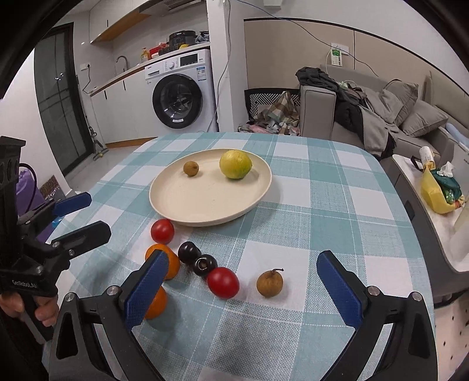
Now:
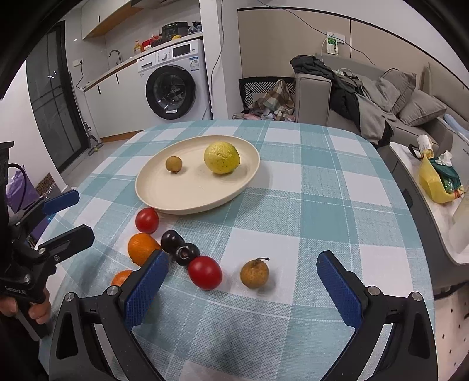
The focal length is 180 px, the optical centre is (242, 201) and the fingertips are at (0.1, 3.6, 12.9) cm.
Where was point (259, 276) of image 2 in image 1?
[275, 286]
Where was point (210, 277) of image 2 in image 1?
[228, 287]
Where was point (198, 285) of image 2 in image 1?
[216, 294]
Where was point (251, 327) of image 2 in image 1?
[266, 333]
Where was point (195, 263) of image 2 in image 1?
[214, 274]
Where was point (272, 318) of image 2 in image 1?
[286, 324]
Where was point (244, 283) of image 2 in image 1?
[260, 292]
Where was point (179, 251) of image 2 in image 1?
[197, 262]
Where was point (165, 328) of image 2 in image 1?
[182, 335]
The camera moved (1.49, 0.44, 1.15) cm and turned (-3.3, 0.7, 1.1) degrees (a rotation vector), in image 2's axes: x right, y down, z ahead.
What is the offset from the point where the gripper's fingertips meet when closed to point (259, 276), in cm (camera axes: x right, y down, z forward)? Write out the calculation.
Same point in image 1: (275, 286)
Lens distortion: too large to triangulate
Depth by eye: about 14.1 cm
Right of the camera: about 1.4 cm
Down from the camera: about 6.3 cm
From the fingertips = (right, down, depth) - fingertips = (1.4, 6.3, 14.1) - (0.1, 3.6, 12.9) = (1.3, 2.7, 1.2) cm
Is that point where the fingertips would close? no
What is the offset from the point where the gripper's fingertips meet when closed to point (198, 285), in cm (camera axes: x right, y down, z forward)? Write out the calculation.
Same point in image 1: (216, 294)
Lens distortion: too large to triangulate
Depth by eye: about 14.3 cm
Right of the camera: about -3.9 cm
Down from the camera: about 7.3 cm
From the fingertips = (right, down, depth) - fingertips = (-3.9, 7.3, 14.3) - (0.1, 3.6, 12.9) = (-4.0, 3.7, 1.4) cm
Is that point where the fingertips would close? no
